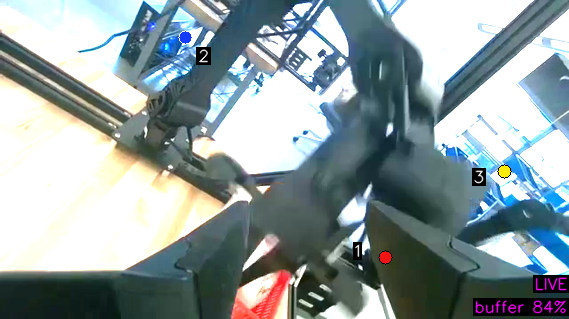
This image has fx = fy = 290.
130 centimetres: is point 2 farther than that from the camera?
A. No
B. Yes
B.
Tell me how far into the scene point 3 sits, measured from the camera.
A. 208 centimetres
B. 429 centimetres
B.
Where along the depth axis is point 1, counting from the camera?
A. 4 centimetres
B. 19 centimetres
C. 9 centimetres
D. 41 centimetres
C.
